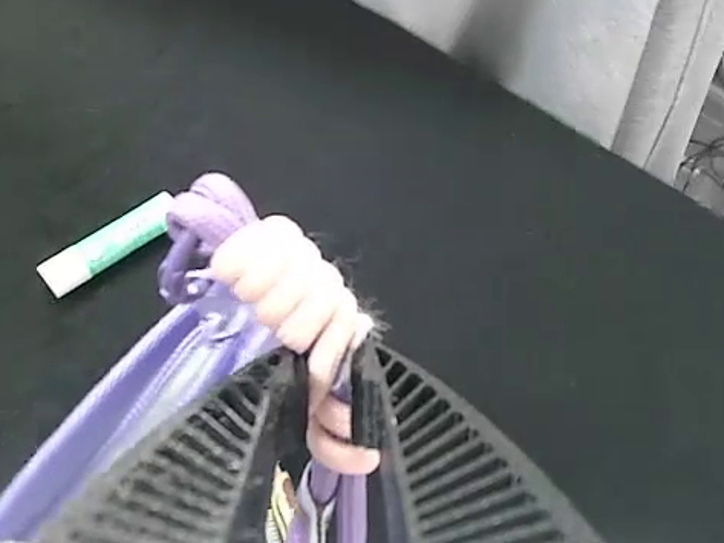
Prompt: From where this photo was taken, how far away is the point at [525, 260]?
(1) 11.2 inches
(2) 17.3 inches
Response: 2

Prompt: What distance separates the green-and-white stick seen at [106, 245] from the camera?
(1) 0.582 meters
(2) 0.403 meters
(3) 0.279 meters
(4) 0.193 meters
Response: 2

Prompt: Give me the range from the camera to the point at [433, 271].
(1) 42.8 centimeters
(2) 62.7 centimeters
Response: 1

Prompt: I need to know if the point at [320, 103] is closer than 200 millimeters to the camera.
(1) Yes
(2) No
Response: 2

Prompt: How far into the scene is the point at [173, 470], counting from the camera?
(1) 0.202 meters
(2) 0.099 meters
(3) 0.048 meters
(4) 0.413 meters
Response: 2

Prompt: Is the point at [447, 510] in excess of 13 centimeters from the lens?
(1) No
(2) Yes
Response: 1

